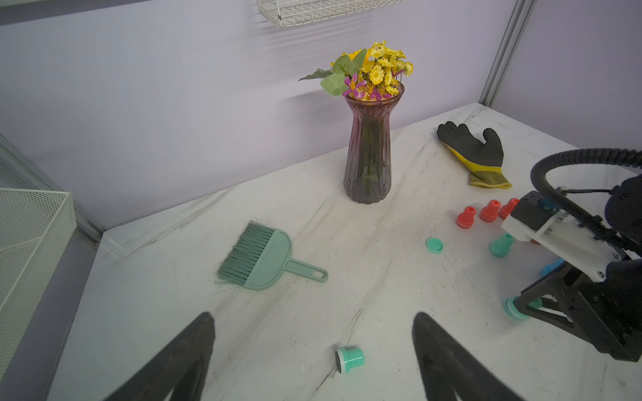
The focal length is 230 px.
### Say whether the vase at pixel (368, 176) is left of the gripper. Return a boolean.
false

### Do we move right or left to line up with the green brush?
The answer is left.

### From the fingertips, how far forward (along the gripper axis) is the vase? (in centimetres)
About 35.9 cm along the axis.

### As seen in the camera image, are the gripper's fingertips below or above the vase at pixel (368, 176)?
In the camera image, the gripper's fingertips are below the vase at pixel (368, 176).

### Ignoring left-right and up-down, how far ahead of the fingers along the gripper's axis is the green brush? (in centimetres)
Around 25.7 cm to go.

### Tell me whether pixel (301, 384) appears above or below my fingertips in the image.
Pixel (301, 384) appears below the fingertips in the image.

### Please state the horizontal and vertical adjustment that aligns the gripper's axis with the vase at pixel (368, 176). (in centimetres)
You'd move 10.6 cm right and 8.1 cm down.

